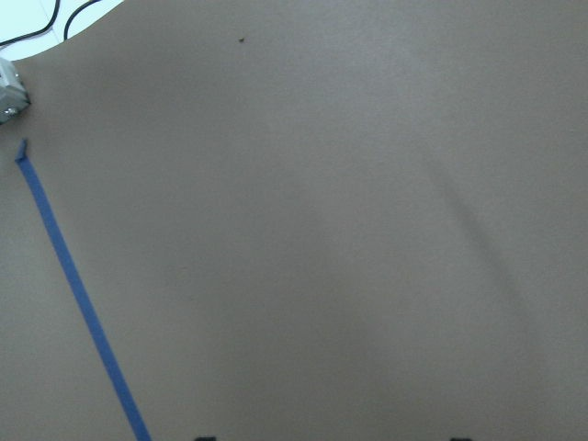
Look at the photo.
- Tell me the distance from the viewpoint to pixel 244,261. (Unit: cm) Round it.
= 28
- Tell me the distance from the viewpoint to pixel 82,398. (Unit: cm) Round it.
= 30
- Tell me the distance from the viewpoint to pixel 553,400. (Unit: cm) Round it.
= 23
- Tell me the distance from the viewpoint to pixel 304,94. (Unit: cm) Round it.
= 28
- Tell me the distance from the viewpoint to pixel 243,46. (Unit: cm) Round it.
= 29
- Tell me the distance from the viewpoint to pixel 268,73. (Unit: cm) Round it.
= 28
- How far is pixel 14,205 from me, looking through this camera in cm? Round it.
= 32
